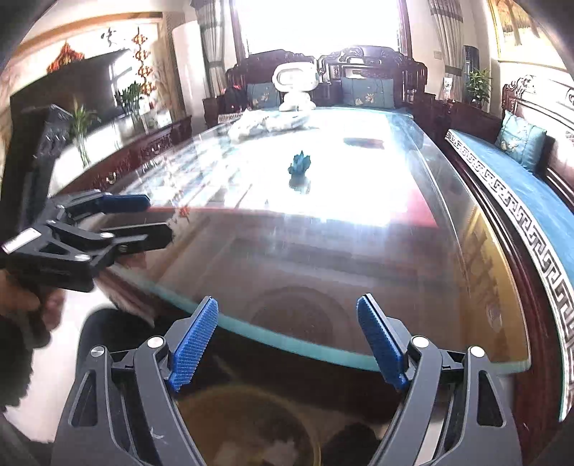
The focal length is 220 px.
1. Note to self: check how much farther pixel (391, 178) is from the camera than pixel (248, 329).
183 mm.
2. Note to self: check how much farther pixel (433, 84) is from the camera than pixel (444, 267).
1172 mm.
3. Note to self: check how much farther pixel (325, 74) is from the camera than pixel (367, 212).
1485 mm.
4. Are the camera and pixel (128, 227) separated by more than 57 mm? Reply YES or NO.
YES.
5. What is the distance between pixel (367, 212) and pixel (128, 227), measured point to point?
276 mm.
